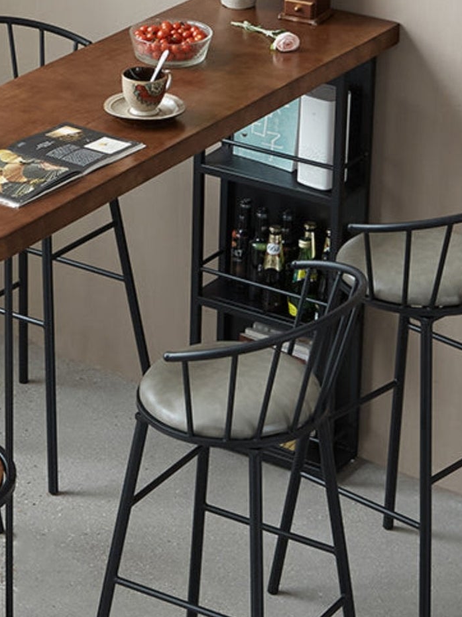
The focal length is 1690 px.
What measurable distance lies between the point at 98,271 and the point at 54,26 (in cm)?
61

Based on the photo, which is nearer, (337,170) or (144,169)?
(144,169)

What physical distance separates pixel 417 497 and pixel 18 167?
1.52m

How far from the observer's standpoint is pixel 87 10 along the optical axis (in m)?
4.23

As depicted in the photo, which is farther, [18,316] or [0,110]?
[18,316]

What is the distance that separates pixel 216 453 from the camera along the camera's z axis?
420 cm

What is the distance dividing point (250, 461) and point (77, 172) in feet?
1.95

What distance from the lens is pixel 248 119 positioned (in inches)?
132

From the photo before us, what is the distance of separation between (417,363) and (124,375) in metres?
0.87

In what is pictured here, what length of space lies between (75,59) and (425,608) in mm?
1359

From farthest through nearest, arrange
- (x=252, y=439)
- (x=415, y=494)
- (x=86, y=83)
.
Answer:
(x=415, y=494) > (x=86, y=83) > (x=252, y=439)

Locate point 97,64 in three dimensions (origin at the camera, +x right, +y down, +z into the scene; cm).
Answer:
(-28, -52, 357)

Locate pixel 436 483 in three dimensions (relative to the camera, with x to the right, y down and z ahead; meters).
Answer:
(0.49, 0.42, 4.12)

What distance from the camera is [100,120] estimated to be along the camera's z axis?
3273mm

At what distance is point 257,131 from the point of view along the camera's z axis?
393cm

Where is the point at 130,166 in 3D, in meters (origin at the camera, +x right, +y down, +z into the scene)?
(-0.18, -0.26, 3.06)

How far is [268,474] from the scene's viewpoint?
410 cm

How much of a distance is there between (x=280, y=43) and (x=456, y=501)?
122 cm

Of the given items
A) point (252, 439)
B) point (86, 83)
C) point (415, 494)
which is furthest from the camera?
point (415, 494)

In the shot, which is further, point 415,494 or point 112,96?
point 415,494

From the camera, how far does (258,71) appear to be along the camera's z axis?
11.5 feet

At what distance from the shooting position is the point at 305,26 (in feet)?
12.3

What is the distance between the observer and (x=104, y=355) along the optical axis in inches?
179
